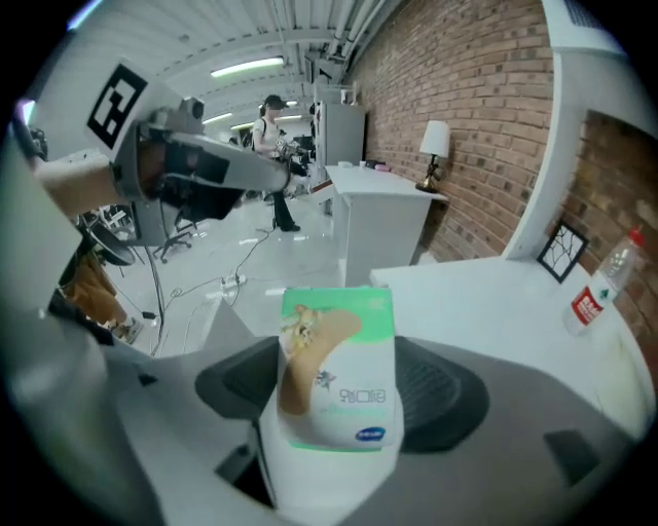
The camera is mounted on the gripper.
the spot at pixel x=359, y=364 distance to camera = 7.8 cm
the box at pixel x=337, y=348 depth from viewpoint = 8.2 cm
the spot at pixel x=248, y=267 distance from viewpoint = 140.4 cm
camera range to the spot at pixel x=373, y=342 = 8.2 cm
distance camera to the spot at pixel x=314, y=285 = 125.9 cm
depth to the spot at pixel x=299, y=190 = 333.6 cm
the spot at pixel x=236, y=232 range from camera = 199.6 cm
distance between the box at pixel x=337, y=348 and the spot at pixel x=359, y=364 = 1.5 cm
